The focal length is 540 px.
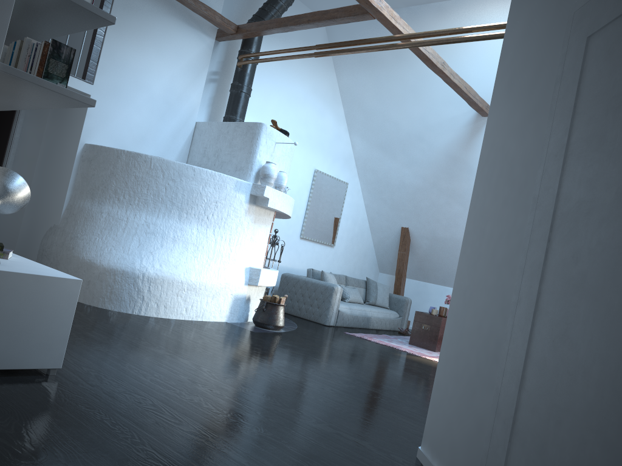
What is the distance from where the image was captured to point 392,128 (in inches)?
357

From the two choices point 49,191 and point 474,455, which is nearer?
point 474,455

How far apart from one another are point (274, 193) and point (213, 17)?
2.32 metres

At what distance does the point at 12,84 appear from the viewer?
263 cm

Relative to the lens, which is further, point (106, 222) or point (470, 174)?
point (470, 174)

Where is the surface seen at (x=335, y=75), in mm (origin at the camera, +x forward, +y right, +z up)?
(9213, 421, 2696)

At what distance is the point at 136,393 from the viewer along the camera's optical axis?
277cm

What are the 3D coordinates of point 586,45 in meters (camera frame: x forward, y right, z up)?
(1.97, 1.01, 0.69)

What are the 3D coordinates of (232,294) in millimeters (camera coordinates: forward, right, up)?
(6045, -883, -692)

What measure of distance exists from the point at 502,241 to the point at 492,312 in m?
0.31

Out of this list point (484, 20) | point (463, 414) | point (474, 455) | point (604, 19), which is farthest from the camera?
point (484, 20)

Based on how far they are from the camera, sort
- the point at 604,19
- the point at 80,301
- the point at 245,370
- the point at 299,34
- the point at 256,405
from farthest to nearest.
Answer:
1. the point at 299,34
2. the point at 80,301
3. the point at 245,370
4. the point at 256,405
5. the point at 604,19

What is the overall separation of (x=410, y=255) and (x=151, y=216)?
5.95 meters

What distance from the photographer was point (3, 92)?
288 centimetres

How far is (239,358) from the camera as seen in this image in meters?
4.20

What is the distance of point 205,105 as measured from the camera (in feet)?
23.7

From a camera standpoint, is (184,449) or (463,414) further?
(463,414)

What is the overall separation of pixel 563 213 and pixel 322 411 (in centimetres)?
192

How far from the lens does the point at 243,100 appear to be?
7078 mm

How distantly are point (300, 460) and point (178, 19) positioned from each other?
5.74 m

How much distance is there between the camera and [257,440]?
247 cm

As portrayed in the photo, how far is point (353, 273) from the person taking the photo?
10.4m

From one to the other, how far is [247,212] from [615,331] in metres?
4.95
